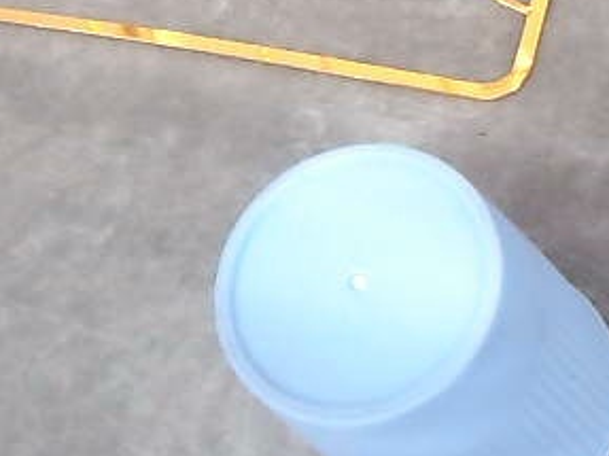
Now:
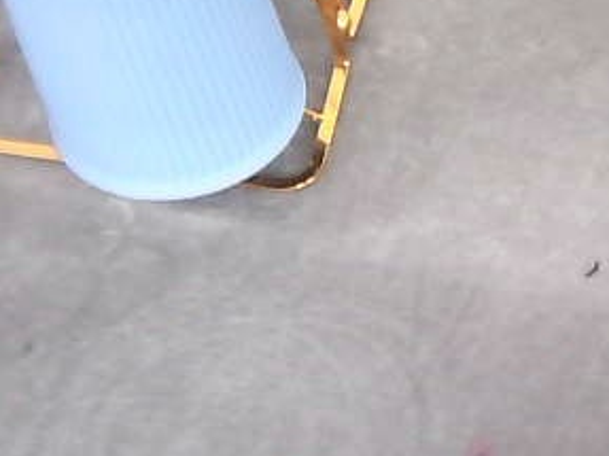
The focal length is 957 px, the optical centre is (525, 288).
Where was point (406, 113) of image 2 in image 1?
out of view
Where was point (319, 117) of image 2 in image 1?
[525, 9]
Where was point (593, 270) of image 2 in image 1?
out of view
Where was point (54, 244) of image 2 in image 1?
[242, 157]
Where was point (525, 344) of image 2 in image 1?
out of view
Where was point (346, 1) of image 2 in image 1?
out of view
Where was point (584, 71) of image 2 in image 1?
out of view
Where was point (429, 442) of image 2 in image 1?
out of view
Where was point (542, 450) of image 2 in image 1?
out of view
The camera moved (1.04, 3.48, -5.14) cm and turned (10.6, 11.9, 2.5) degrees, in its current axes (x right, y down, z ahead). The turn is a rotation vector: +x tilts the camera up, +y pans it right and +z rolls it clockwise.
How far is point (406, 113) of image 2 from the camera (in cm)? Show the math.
Match in image 1: out of view, so can't triangulate
Depth ≈ 37.5 cm
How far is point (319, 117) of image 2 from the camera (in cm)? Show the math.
Match in image 1: (525, 9)
Lens distortion: small
Without the rotation = (525, 9) rotated by (-10.6, -11.9, -2.5) degrees = (318, 194)
Shift in y = 194 - 117 = 77 px
Pixels from centre = 194 - 288 = -94 px
Depth = (focal length · move down - pixels from centre · move ahead) / shift = (957 · 3.48 - (-94) · (-5.14)) / 77 = (3330.36 - 483.16) / 77 = 2847.2 / 77 = 37.0 cm
